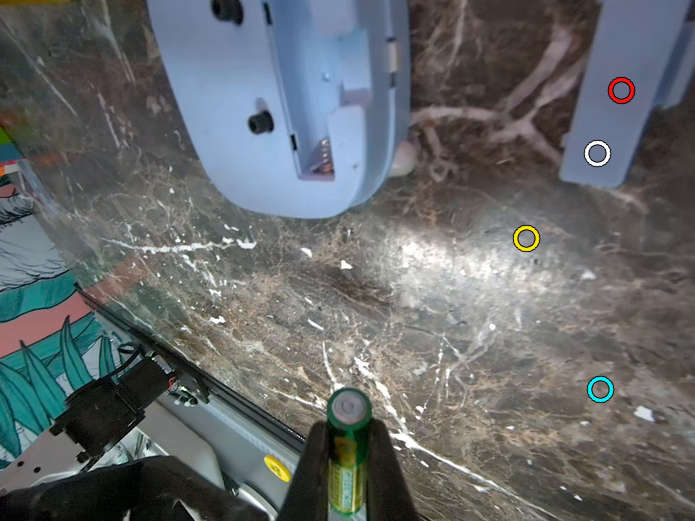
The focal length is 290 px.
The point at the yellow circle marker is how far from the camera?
11.7 cm
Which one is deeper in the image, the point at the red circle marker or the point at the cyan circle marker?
The point at the cyan circle marker
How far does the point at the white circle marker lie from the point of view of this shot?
9.2 cm
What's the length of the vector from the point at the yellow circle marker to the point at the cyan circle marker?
7.7 cm
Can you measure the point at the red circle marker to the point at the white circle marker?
1.6 cm
